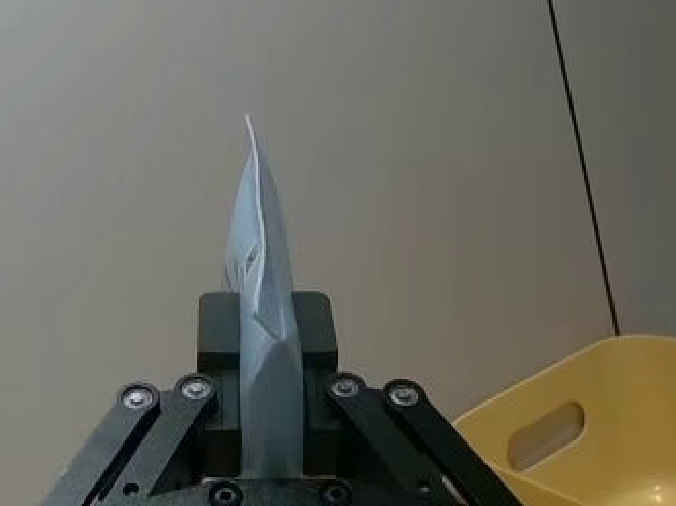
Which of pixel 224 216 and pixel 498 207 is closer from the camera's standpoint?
pixel 224 216

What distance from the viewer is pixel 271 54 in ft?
1.543

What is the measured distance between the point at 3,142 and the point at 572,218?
411mm

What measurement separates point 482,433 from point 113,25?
1.186 ft

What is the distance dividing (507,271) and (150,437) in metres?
0.464

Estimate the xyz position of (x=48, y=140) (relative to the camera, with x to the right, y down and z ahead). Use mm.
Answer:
(-151, -58, 403)

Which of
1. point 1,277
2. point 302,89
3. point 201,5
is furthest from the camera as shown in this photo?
point 302,89

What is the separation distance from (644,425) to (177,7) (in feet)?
1.515

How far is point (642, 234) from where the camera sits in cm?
66.1

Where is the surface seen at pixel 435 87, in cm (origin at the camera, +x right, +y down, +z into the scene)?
(6.4, -11.1, 53.9)

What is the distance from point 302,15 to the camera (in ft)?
1.573

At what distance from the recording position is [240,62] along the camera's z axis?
0.460 meters

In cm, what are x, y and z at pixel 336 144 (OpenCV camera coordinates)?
(-0.1, -6.8, 50.0)

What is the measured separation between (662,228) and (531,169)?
0.486 ft

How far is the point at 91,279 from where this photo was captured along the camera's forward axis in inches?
16.64

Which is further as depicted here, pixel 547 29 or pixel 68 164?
pixel 547 29

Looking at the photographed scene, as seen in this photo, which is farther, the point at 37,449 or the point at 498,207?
the point at 498,207

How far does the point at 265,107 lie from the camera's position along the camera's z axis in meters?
0.471

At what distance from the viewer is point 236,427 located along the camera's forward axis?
15.7 centimetres

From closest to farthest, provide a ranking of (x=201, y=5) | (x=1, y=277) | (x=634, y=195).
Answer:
(x=1, y=277) → (x=201, y=5) → (x=634, y=195)

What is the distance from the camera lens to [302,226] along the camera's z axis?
0.491m

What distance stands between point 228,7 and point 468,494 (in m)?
0.360

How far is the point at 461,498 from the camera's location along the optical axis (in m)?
0.156
